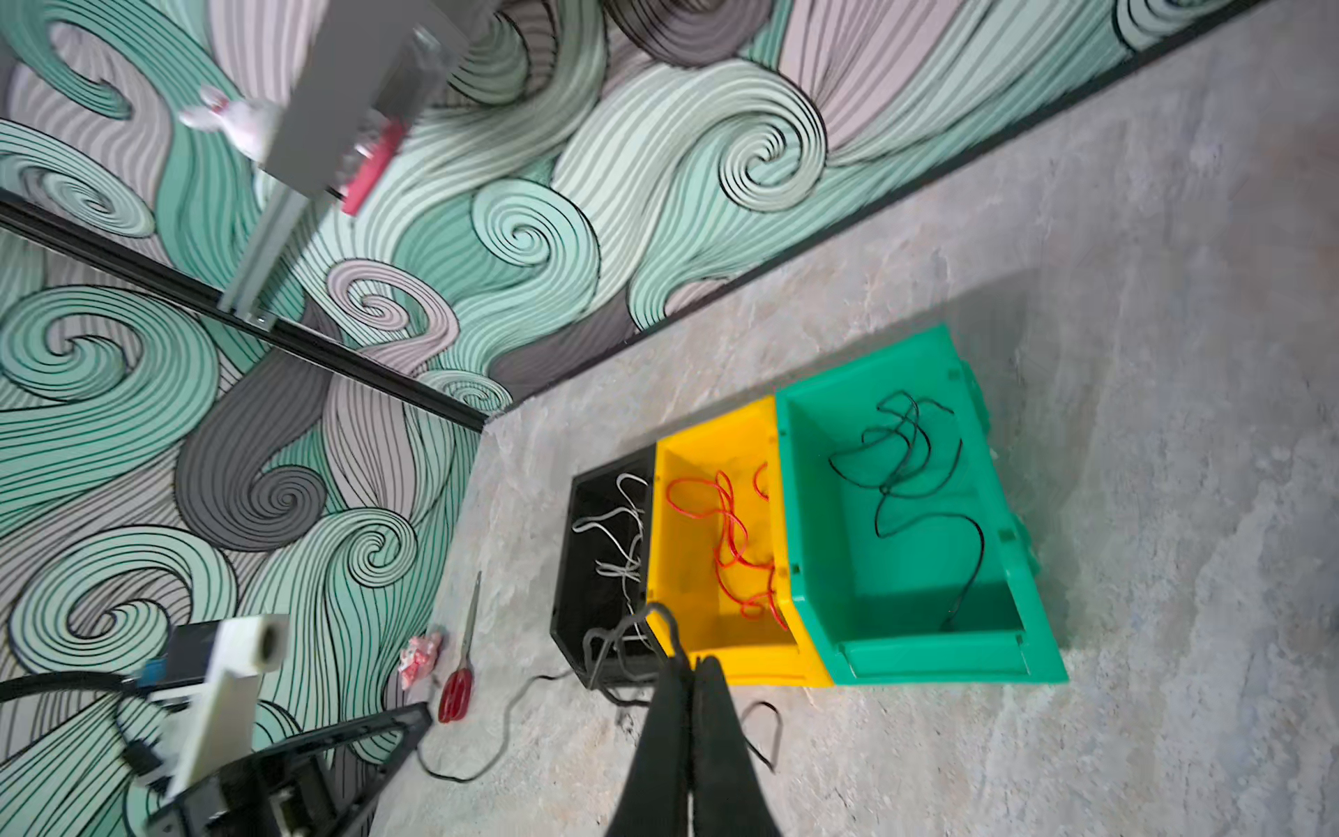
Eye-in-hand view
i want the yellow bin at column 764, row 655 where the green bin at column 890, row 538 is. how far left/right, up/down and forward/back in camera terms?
Right 9.0 centimeters / up 6.9 centimeters / forward 1.5 centimeters
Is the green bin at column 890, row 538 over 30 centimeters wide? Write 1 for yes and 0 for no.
0
